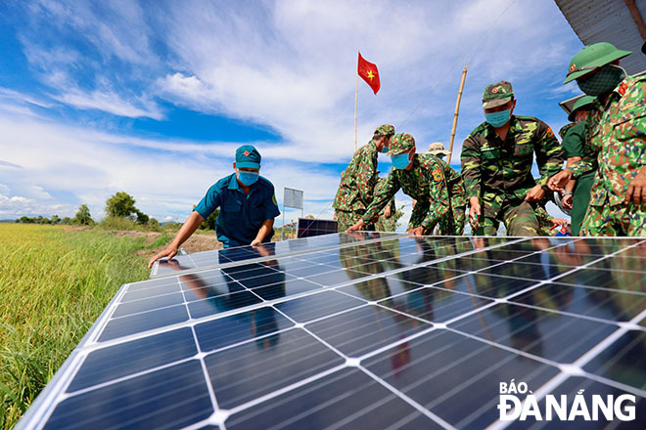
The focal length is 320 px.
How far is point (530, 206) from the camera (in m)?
1.51
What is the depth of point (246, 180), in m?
1.82
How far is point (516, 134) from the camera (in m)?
1.55
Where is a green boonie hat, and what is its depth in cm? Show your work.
Location: (593, 59)
Opposite edges: (563, 82), (631, 51)
Size in pixels = √((631 − 563)² + (82 − 51)²) = 75 px
Real size ≈ 29.0 cm
Distance = focal length × real size / size in pixels = 320 × 29.0 / 75 = 123.7 cm
